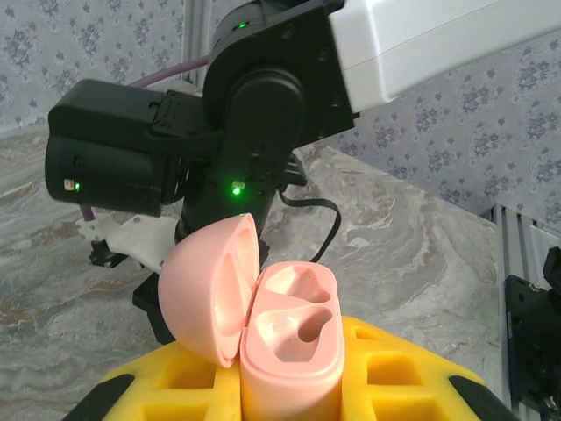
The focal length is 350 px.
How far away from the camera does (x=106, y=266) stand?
27.2 centimetres

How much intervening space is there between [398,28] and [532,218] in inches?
26.51

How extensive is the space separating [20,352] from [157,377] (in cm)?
31.1

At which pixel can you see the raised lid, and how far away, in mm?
(210,286), 59 mm

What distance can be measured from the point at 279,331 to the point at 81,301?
0.33 meters

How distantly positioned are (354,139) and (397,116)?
102 millimetres

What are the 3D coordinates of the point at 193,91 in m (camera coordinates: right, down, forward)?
(-0.199, -0.260, 0.747)

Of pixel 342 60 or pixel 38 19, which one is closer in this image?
pixel 342 60

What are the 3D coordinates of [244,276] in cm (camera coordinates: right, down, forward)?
(-1.0, 1.6, 8.4)

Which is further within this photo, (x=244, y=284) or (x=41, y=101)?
(x=41, y=101)

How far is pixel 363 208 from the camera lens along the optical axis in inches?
21.88

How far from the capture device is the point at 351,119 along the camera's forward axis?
169 mm

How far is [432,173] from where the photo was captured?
2.300 feet

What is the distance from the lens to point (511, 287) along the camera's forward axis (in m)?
0.48

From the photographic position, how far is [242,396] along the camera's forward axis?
6.3 cm

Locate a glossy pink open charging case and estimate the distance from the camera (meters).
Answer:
(294, 338), 0.073 meters

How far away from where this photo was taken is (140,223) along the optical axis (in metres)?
0.28

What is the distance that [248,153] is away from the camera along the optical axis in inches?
6.52

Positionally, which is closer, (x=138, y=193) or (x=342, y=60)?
(x=342, y=60)
